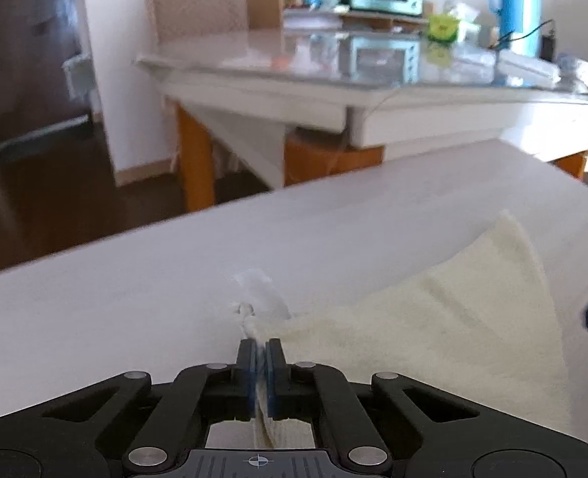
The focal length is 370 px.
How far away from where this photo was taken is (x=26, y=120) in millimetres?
2412

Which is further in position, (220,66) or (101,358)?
(220,66)

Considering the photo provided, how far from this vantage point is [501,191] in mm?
360

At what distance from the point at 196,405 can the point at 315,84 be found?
12.75 inches

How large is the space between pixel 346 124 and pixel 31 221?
5.685ft

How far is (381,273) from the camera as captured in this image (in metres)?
0.25

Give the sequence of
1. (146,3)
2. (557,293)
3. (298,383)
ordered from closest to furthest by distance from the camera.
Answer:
(298,383), (557,293), (146,3)

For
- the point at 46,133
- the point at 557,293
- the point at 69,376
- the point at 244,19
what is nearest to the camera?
the point at 69,376

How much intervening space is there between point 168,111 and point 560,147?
1.60 m

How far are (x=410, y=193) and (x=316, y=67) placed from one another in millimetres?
178

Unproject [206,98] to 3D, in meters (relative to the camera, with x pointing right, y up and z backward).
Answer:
(-0.103, 0.172, -0.425)

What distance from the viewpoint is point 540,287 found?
0.23m

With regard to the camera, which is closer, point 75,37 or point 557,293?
point 557,293

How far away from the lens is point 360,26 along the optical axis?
1.67 m

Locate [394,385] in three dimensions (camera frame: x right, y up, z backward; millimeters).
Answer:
(27, -38, -90)

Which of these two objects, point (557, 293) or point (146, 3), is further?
point (146, 3)

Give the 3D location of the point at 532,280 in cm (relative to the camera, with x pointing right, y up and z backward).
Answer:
(17.8, -2.8, -23.5)

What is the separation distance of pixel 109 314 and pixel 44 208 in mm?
1807

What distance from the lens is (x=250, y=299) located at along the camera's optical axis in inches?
9.03

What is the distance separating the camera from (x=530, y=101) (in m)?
0.47

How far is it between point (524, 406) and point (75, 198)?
1964 mm

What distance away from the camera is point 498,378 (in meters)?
0.17

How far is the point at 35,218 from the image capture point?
4.974ft
